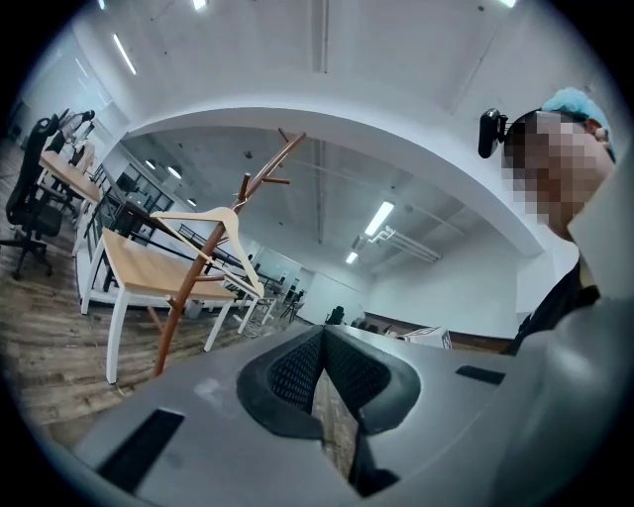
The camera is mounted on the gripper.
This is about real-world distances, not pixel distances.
Q: Could you work out the distance between point (314, 307) and point (369, 143)? Round it. Use a full sentence.
A: The vector from point (314, 307) to point (369, 143) has a length of 18 ft.
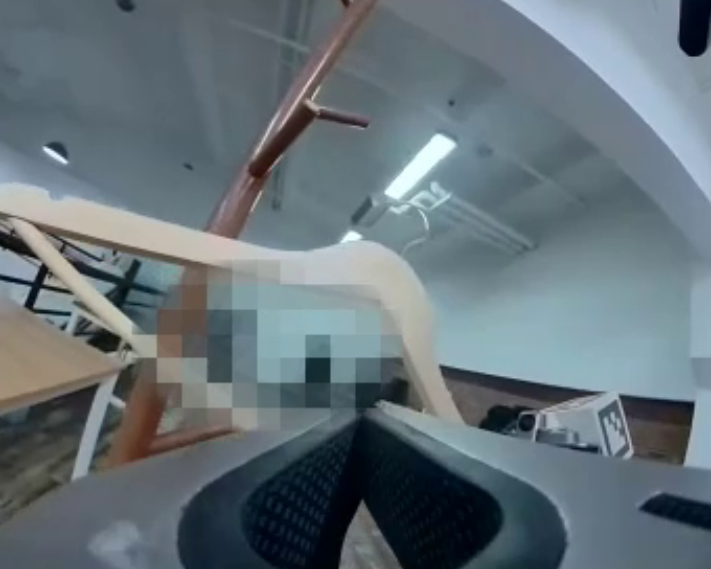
Q: Could you work out the distance between point (492, 80) and point (594, 375)? Round it. Use a full sentence.
A: The vector from point (492, 80) to point (594, 375) has a length of 8 ft.
